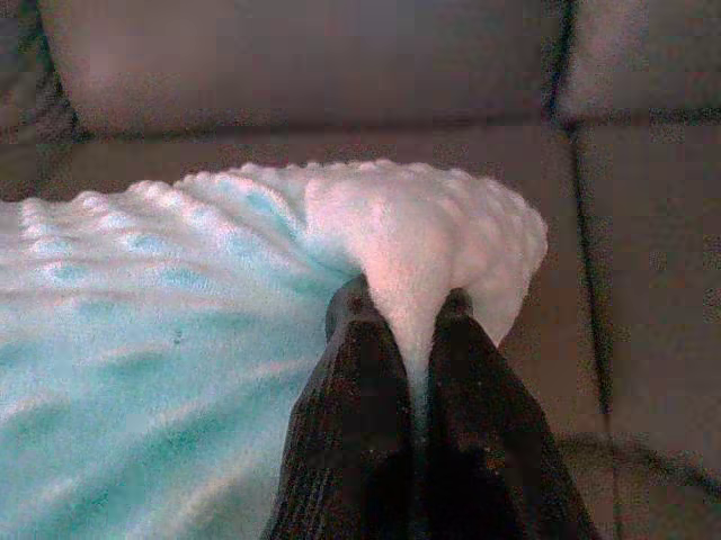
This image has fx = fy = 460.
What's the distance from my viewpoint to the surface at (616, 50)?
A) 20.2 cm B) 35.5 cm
B) 35.5 cm
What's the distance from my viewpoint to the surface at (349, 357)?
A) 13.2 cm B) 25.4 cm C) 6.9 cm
C) 6.9 cm
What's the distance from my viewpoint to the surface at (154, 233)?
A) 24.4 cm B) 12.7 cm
B) 12.7 cm
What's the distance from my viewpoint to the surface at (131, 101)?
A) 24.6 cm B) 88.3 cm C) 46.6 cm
C) 46.6 cm
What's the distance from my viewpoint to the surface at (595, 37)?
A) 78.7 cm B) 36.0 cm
B) 36.0 cm
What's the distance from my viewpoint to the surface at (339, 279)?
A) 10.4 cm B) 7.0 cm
A) 10.4 cm
